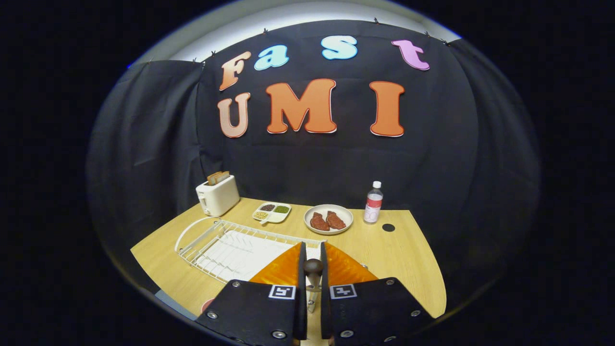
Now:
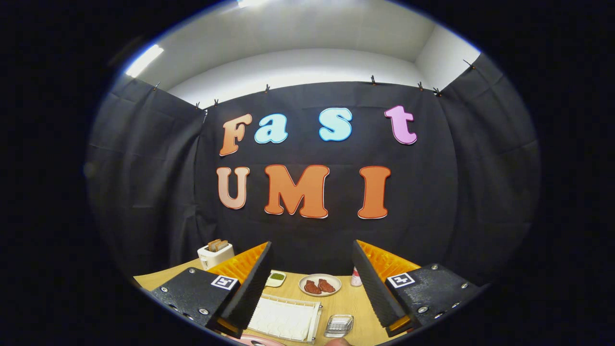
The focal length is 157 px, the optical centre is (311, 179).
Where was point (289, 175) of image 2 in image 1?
[291, 91]
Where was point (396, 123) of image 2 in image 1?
[405, 51]
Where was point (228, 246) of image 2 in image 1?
[230, 177]
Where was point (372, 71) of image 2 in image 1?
[375, 15]
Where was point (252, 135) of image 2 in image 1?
[252, 66]
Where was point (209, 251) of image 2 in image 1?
[208, 186]
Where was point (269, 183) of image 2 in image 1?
[271, 101]
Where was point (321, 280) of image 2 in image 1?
[330, 213]
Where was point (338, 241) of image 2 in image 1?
[349, 163]
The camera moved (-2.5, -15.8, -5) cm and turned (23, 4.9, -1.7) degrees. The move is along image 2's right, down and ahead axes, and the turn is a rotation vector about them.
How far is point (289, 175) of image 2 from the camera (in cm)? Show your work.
In image 1: (291, 91)
Lens distortion: too large to triangulate
Estimated depth ≈ 80.1 cm
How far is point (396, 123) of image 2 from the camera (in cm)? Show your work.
In image 1: (405, 51)
Lens distortion: too large to triangulate
Estimated depth ≈ 72.2 cm
